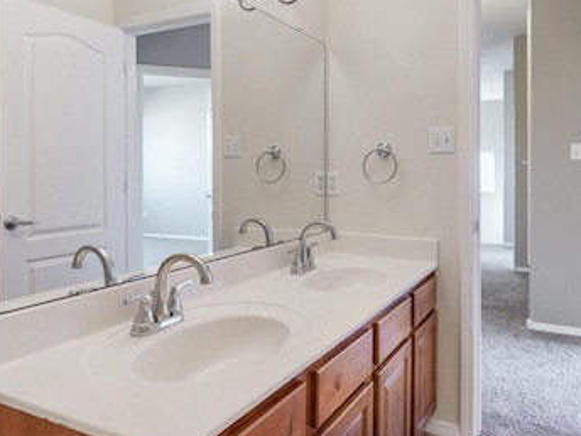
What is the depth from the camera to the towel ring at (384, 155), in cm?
227.7
